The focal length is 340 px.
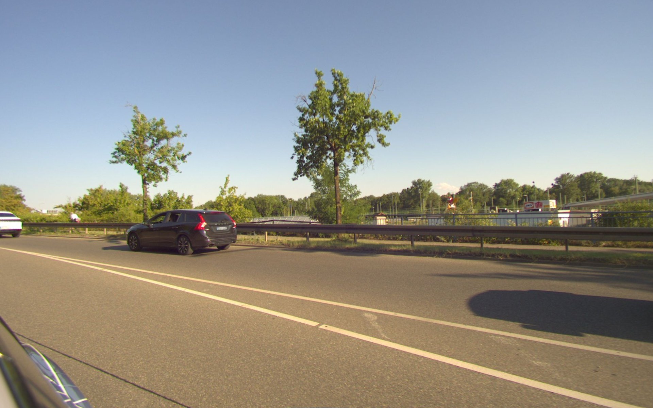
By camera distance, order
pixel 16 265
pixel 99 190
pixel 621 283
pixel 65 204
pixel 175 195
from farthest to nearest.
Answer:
pixel 65 204, pixel 99 190, pixel 175 195, pixel 16 265, pixel 621 283

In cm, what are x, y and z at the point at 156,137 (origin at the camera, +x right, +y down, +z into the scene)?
(-923, -354, 1896)

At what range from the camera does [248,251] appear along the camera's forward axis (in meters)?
11.5

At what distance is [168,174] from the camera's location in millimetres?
20492

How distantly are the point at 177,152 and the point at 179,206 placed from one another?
35.9 ft

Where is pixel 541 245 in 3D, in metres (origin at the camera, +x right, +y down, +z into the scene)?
(7.72, 1.44, 11.89)

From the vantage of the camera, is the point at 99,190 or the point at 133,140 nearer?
the point at 133,140

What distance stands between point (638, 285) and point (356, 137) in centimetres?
833

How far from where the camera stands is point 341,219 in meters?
15.9

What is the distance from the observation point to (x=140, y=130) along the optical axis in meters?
17.9

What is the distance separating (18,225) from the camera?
63.1 ft

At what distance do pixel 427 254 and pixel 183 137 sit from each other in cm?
1559

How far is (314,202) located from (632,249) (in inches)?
498

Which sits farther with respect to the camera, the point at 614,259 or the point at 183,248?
the point at 183,248

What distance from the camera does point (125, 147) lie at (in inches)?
703

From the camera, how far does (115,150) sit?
782 inches

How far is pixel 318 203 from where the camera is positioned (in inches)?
679

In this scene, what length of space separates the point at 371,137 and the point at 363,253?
4982mm

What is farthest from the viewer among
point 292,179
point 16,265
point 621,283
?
point 292,179

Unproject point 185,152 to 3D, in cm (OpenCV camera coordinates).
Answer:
(-755, -273, 1882)

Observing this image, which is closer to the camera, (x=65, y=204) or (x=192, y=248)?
(x=192, y=248)

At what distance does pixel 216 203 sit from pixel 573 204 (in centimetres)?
3271

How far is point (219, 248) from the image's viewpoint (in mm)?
9981
